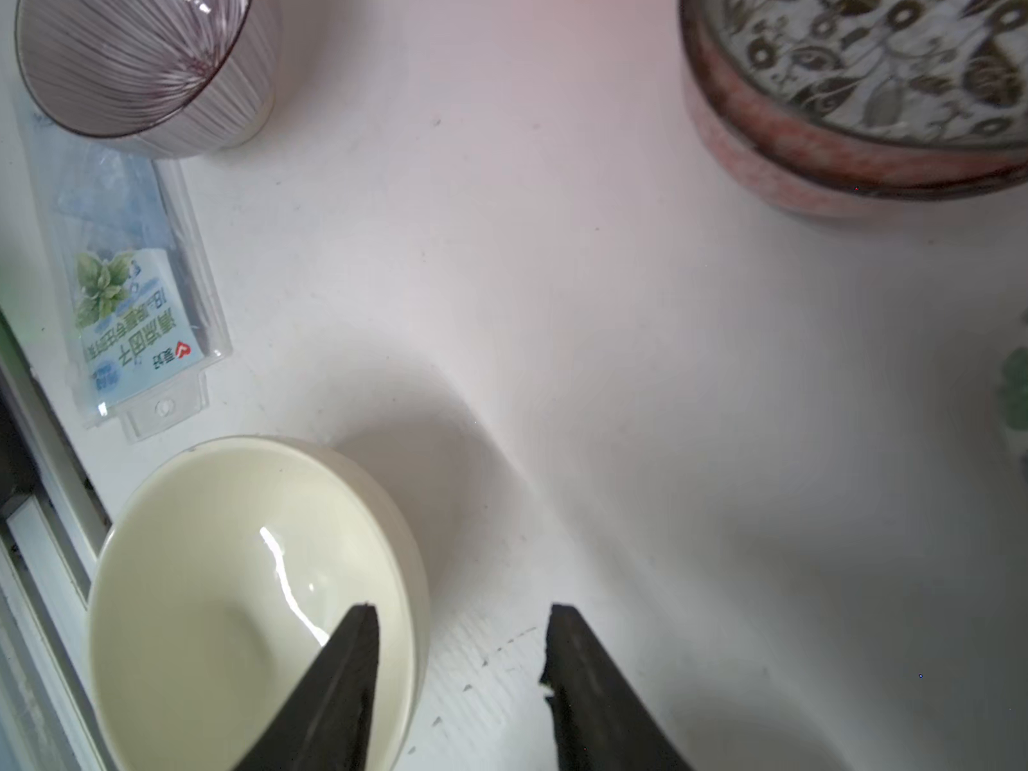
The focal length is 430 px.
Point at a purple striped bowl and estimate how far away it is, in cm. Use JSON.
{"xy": [152, 76], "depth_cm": 21.2}
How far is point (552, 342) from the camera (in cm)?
18.1
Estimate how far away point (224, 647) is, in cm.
17.8
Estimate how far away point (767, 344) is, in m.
0.165
